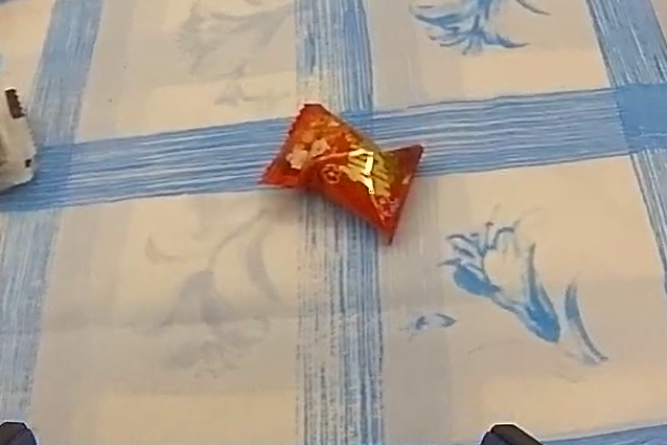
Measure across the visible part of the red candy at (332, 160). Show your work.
True size ≈ 4.4 cm
Edge pixels: (284, 138), (406, 194)
Size in pixels = sqrt((406 - 284)^2 + (194 - 138)^2) = 134 px
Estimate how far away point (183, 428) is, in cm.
22.4
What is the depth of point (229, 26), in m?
0.30
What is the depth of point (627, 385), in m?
0.20
